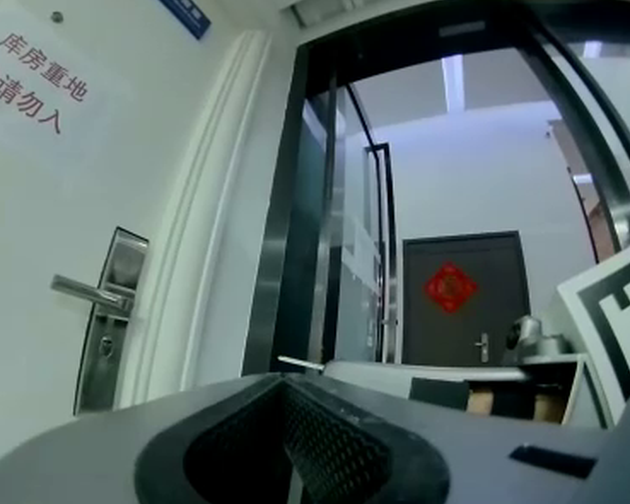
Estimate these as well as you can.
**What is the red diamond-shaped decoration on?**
The red decoration is on the dark door in the background.

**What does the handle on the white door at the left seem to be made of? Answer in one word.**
Metal

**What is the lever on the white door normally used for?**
Opening and closing the door

**The red ornament at (449, 287) or the spot at pixel (118, 250): which one is nearer the camera?**
the spot at pixel (118, 250)

